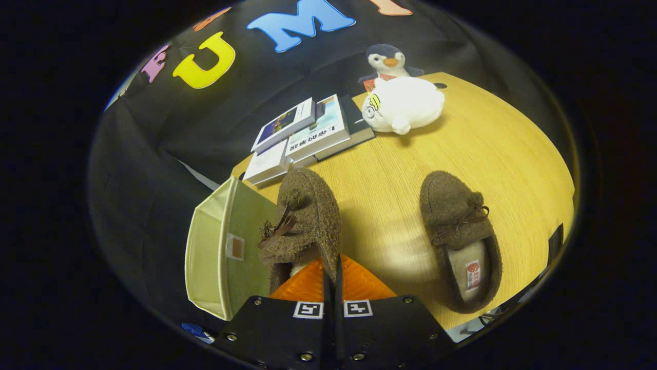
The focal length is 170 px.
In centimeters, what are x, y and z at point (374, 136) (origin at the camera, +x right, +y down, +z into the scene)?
(10.2, -15.4, 38.3)

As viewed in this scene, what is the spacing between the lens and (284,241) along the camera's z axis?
13.4 centimetres

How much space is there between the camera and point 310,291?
87 millimetres

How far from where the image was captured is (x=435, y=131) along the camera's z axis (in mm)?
302

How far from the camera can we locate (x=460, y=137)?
260mm

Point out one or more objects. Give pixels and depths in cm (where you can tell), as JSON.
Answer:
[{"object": "white plush toy", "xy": [403, 105], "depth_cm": 27.3}, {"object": "pale green storage box", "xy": [210, 252], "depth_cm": 28.6}, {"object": "penguin plush", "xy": [389, 62]}, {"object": "fuzzy brown shoe", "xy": [303, 220], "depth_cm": 14.2}, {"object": "wooden table", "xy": [513, 153]}]

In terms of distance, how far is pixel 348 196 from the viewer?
1.099 feet

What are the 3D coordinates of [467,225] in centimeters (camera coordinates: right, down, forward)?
(15.5, 4.5, 14.5)

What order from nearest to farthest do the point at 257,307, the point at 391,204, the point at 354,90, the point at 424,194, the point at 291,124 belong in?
the point at 257,307
the point at 424,194
the point at 391,204
the point at 291,124
the point at 354,90

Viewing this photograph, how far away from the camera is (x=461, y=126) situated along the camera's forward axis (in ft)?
0.883

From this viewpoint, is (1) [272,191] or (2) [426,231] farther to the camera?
(1) [272,191]

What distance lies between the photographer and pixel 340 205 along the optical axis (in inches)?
13.18

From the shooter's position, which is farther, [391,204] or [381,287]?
[391,204]

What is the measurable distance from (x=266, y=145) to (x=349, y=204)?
0.342 m

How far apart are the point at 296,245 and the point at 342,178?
0.844 feet

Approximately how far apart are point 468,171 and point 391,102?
0.700 ft

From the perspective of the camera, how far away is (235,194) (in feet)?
0.793

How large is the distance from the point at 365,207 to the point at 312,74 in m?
0.636
